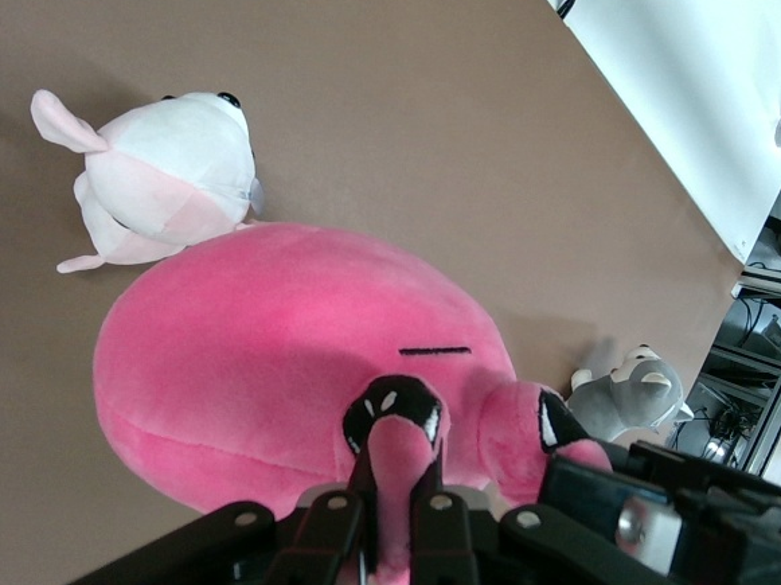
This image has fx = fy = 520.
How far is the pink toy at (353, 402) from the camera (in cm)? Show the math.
True size: about 16.9 cm
Edge pixels: (118, 300), (538, 484)
Size in pixels = sqrt((538 - 118)^2 + (484 - 300)^2) = 459 px
Distance = focal length * true size / size in pixels = 520 * 16.9 / 459 = 19.1 cm
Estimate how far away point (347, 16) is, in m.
0.522
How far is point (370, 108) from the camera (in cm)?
55.8
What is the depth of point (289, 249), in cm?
20.1
